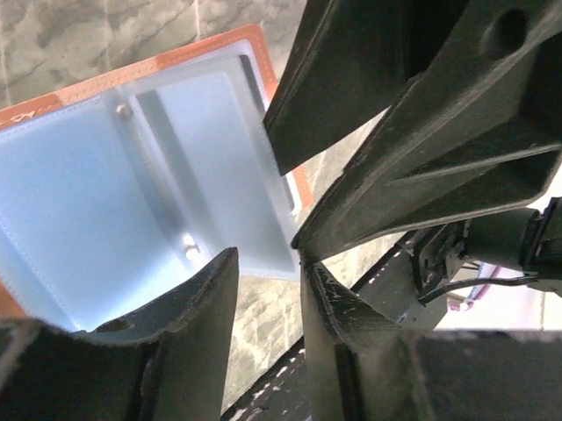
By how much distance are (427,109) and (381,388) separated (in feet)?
0.237

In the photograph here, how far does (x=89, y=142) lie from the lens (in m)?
0.148

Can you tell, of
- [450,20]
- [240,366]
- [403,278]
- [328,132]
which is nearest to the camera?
[450,20]

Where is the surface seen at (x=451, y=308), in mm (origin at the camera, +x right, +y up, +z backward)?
(192, -110, -422)

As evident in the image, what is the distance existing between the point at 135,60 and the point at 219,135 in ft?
0.193

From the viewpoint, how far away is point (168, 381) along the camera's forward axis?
0.056 metres

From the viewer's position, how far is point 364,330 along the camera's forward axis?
7.2 cm

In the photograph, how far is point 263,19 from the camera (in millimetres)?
198

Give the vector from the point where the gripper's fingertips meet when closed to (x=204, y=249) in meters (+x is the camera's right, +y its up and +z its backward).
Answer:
(-0.031, 0.000, -0.031)

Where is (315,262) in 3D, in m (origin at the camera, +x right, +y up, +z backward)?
(0.011, -0.017, -0.123)

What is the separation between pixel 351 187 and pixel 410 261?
0.866ft

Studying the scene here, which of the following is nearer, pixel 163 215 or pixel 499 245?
pixel 163 215

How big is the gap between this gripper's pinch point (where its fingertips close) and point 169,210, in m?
0.055

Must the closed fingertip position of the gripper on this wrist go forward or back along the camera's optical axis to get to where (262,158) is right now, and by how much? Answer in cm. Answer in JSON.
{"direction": "back", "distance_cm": 1.8}

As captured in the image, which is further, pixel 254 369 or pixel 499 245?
pixel 499 245

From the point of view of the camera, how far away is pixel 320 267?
120 millimetres

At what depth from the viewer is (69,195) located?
146mm

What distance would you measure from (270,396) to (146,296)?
0.413ft

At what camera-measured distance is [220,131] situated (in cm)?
13.4

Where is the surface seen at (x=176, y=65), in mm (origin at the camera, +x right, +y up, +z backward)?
(-47, 65, -169)

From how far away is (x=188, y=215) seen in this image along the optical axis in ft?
0.565

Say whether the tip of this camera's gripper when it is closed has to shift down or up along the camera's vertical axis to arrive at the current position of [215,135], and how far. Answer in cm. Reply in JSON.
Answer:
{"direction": "up", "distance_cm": 4.5}

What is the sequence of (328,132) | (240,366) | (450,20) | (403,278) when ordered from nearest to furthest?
(450,20) < (328,132) < (240,366) < (403,278)

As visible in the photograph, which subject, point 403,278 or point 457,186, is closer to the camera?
point 457,186

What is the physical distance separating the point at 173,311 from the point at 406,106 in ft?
0.243

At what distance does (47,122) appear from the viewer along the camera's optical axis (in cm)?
14.0

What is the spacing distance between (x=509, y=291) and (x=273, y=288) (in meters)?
0.491
